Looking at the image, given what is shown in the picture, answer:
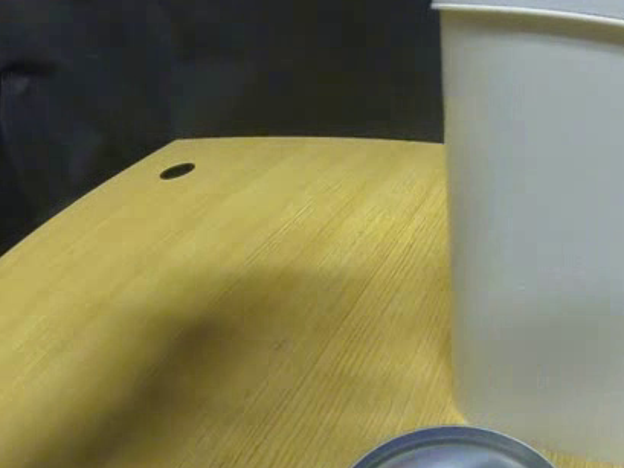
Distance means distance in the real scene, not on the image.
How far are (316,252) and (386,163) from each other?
0.675ft

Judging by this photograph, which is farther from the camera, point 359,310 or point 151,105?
point 151,105

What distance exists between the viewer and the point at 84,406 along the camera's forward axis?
314 mm

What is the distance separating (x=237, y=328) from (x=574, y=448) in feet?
0.82

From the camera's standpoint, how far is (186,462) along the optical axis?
25.4cm

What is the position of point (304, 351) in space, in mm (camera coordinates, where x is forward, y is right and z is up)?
(319, -6, -88)

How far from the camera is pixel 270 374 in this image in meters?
0.31

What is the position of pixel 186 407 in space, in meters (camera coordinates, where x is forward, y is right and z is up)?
(0.294, -0.086, -0.121)

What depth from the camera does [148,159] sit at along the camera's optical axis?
2.631 feet

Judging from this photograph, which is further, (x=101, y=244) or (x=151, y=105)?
(x=151, y=105)

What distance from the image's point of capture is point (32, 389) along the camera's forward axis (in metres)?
0.35

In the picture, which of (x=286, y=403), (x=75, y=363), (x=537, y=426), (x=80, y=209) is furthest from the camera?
(x=80, y=209)

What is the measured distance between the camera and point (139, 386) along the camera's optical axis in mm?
320

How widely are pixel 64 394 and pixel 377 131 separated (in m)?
0.52

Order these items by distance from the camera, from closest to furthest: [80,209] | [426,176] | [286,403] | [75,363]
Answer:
1. [286,403]
2. [75,363]
3. [426,176]
4. [80,209]

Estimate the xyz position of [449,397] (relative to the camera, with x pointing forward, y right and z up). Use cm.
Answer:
(25.7, 7.7, -10.6)

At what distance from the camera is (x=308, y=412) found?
271 mm

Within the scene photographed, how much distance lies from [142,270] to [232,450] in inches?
10.46

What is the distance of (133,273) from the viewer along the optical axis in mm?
467

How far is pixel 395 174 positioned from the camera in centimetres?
54.7

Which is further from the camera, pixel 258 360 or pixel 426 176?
pixel 426 176

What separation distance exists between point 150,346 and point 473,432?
307 millimetres

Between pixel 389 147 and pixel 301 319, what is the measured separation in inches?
14.13
